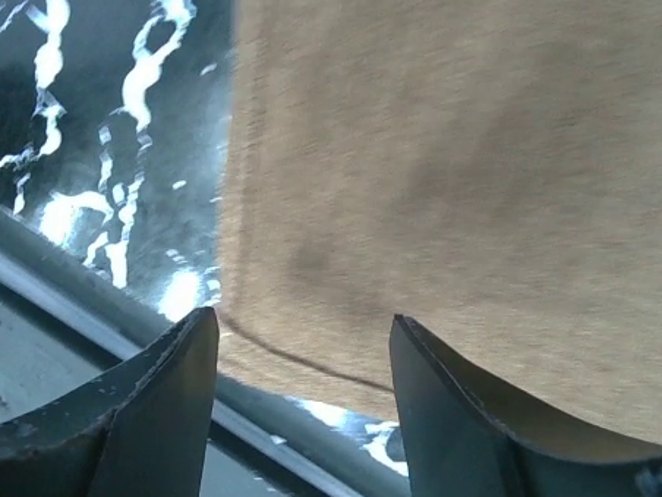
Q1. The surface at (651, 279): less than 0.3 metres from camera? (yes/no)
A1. Yes.

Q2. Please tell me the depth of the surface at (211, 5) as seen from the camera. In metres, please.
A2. 0.158 metres, roughly.

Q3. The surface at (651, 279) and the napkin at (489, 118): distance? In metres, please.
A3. Straight line: 0.059 metres.

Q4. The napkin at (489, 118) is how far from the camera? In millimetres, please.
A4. About 146 millimetres.

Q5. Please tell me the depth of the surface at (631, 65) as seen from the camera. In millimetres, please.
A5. Looks like 131 millimetres.

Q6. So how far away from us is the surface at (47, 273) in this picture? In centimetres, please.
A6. Estimated at 22.4 centimetres.

